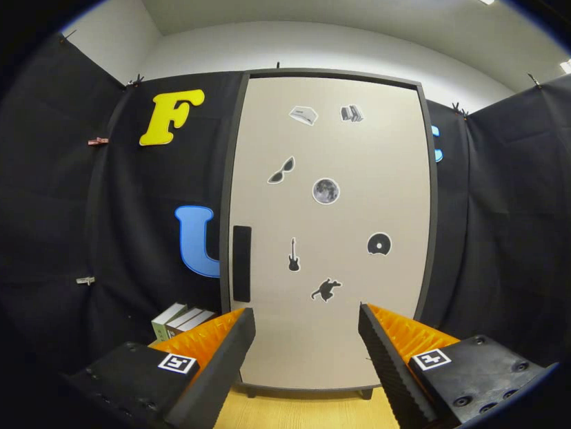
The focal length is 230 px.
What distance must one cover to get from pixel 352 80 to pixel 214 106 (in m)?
0.69

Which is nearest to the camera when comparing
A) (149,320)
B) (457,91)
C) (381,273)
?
(381,273)

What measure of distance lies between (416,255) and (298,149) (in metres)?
0.30

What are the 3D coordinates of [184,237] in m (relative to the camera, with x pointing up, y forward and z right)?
(-0.103, 0.811, -0.392)

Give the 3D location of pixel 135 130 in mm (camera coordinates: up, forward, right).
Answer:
(434, 812, -709)

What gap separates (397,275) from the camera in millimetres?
349

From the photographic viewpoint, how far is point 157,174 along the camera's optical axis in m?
0.82

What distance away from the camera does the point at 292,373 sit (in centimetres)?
36.3

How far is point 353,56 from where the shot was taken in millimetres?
953

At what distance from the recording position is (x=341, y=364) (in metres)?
0.35

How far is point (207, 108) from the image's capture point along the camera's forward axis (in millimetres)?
838

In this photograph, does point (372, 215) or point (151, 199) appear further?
point (151, 199)

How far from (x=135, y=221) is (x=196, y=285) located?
1.303ft

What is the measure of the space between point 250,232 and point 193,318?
1.283 feet

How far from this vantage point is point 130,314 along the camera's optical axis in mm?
780

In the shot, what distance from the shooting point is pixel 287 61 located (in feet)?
3.01

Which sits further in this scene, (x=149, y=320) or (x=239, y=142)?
(x=149, y=320)

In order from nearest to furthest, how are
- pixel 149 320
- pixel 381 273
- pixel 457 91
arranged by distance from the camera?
pixel 381 273 < pixel 149 320 < pixel 457 91

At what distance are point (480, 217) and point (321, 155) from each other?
1005 mm

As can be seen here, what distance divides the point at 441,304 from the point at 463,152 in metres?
0.95

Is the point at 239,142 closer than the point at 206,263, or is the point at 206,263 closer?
the point at 239,142

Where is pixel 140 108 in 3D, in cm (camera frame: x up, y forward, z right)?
(57.7, 81.6, -72.5)

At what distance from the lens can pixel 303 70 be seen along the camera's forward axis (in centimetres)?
36.3
